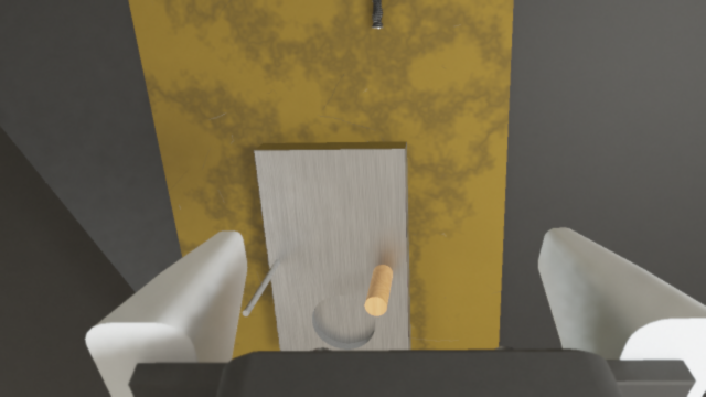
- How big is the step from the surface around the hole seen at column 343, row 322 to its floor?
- 0.8 centimeters
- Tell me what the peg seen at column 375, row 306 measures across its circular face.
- 1.5 centimeters
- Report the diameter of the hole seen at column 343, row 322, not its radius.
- 5.0 centimeters
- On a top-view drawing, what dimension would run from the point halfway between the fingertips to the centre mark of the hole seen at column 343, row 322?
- 17.6 centimeters
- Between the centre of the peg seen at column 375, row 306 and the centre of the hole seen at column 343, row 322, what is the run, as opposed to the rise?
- 5.6 centimeters
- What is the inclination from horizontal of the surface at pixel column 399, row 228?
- 1°
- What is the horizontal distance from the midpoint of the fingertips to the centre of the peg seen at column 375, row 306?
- 12.3 centimeters
